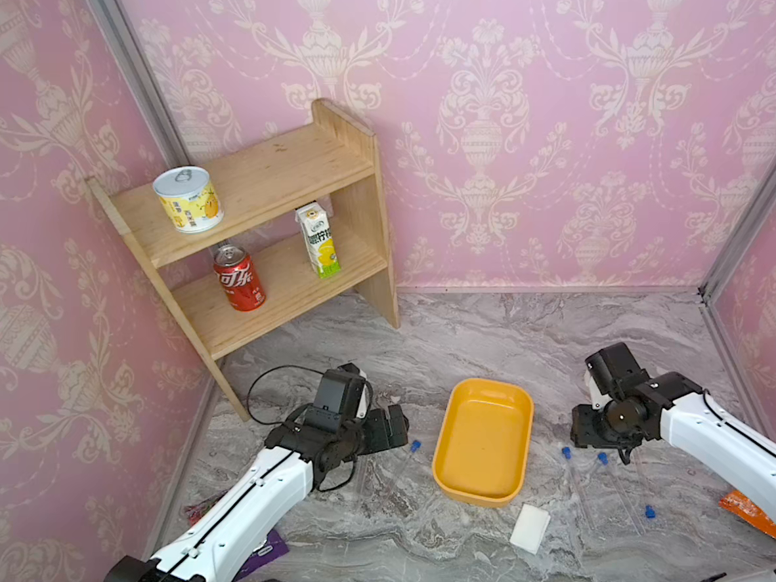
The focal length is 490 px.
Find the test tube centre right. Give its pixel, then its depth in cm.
(566, 452), 94.8 cm
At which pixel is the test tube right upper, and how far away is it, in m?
(603, 457), 0.947 m
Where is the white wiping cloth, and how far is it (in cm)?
(532, 524), 86.3 cm
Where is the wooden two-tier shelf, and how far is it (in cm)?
(235, 243), 115.6 cm
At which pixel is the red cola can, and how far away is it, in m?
(234, 266), 0.821 m
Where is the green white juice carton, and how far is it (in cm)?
(313, 220), 86.5 cm
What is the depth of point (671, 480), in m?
0.92
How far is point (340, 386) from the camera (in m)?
0.65
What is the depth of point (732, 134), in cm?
94.7
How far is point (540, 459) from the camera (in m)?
0.95
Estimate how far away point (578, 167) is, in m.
1.00
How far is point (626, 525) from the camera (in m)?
0.86
